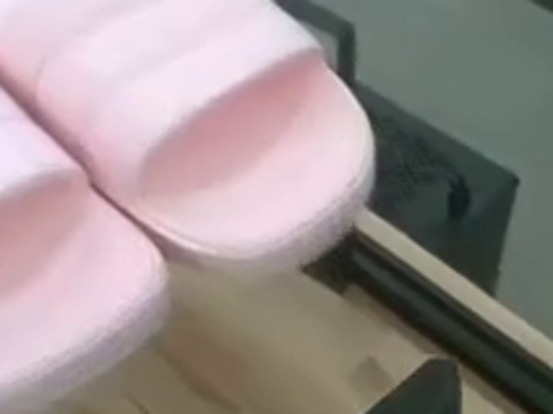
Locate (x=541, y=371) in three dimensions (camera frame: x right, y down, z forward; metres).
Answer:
(0.136, 0.085, 0.420)

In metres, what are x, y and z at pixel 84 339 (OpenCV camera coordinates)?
(-0.053, 0.039, 0.262)

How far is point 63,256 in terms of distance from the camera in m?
0.28

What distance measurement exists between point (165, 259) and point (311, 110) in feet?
0.24

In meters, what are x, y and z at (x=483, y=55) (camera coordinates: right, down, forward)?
(0.466, -0.342, 1.877)

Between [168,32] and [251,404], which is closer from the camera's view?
[168,32]

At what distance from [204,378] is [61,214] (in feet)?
0.64

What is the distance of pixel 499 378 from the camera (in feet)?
1.40

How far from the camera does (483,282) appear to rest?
0.97m

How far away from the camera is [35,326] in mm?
265

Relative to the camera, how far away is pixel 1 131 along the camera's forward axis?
10.90 inches

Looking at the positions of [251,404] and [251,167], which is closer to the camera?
[251,167]

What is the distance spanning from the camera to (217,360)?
460 millimetres

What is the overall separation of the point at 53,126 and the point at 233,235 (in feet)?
0.22

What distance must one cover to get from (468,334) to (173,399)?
154 millimetres

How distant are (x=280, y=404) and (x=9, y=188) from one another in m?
0.21

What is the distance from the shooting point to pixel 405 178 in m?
0.88

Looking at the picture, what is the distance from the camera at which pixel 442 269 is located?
0.48m

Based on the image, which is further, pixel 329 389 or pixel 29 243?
pixel 329 389

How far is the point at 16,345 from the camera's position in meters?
0.26

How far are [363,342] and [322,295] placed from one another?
3.9cm
